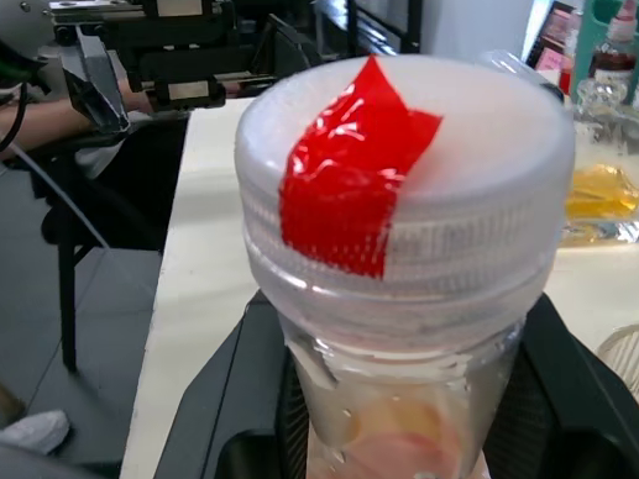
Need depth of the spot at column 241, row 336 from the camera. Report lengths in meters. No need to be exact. 0.07 m
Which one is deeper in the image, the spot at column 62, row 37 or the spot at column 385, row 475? the spot at column 62, row 37
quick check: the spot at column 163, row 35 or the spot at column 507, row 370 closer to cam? the spot at column 507, row 370
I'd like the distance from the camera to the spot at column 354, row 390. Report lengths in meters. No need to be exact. 0.06 m
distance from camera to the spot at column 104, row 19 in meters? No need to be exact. 0.20 m
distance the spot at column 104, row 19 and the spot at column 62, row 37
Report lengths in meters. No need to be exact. 0.02 m
